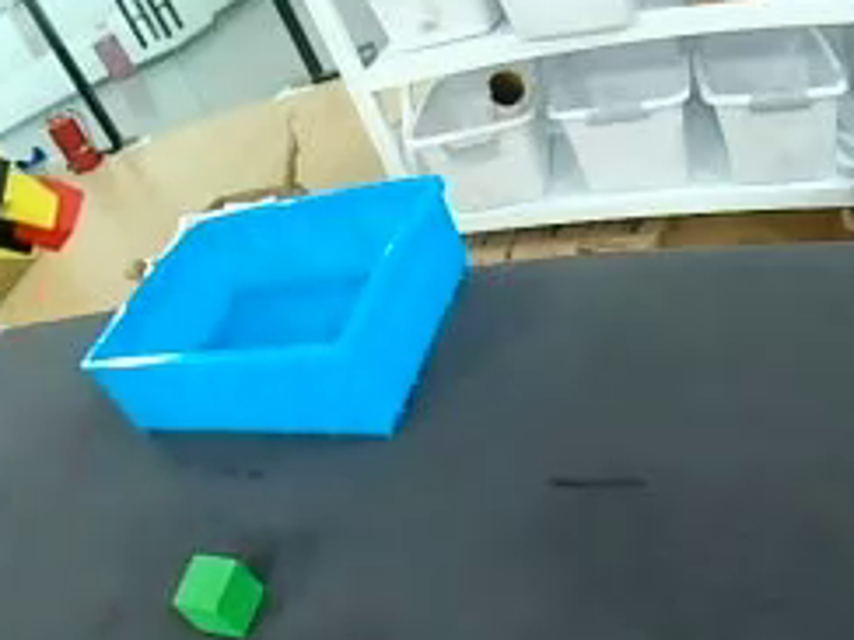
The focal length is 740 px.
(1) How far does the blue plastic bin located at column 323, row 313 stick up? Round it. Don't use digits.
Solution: seven centimetres
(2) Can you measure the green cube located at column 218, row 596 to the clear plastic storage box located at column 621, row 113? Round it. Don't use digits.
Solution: one hundred thirty-four centimetres
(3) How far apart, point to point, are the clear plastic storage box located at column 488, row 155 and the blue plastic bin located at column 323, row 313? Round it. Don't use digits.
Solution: one hundred fifteen centimetres
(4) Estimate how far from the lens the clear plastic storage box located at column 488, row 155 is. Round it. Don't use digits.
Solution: one hundred fifty-four centimetres
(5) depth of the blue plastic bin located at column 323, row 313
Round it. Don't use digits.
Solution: fifty-three centimetres
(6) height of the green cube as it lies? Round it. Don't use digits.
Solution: three centimetres
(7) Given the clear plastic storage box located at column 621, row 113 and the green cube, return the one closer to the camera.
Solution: the green cube
